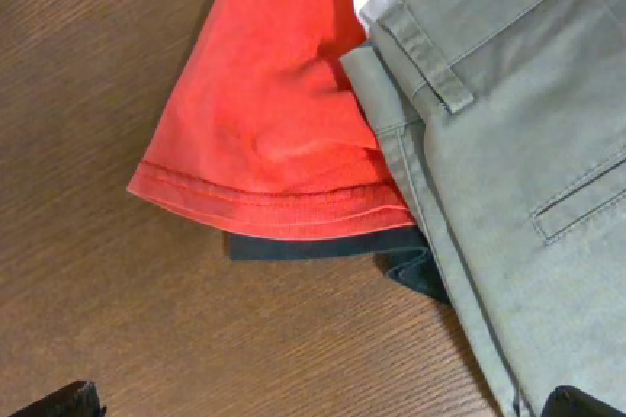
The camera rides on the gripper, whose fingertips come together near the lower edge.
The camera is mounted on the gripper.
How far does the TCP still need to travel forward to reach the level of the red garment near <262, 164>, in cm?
Roughly 14.0 cm.

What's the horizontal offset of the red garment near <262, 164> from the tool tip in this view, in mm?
Left: 28 mm.

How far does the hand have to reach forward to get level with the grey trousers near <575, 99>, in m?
Roughly 0.120 m.

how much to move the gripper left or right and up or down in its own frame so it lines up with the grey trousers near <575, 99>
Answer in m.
Right: 0.100 m, up: 0.044 m.

